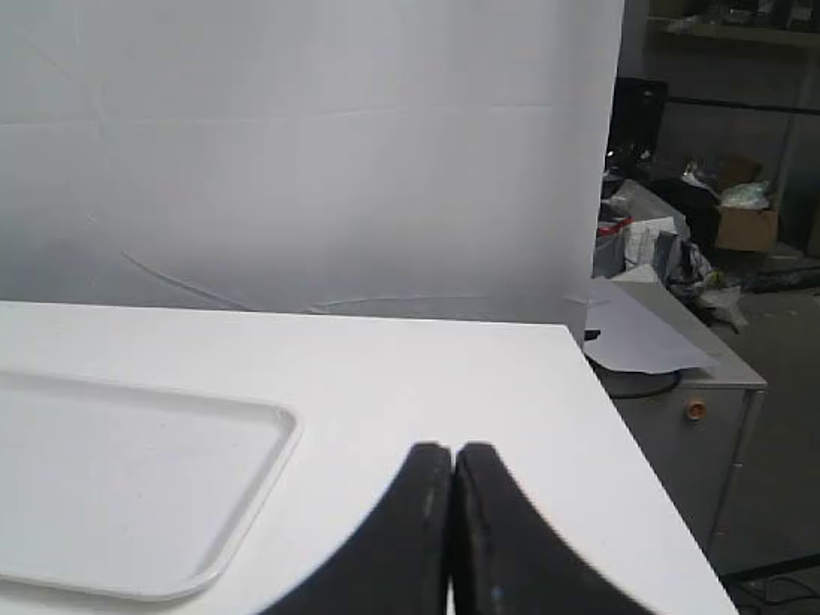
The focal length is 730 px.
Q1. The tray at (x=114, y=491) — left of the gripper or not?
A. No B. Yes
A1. B. Yes

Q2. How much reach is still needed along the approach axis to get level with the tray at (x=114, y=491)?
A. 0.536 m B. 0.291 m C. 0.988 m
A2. B. 0.291 m

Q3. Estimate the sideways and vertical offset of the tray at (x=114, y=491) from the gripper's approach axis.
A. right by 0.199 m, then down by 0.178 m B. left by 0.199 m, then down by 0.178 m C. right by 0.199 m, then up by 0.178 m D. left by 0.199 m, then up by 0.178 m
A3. B. left by 0.199 m, then down by 0.178 m

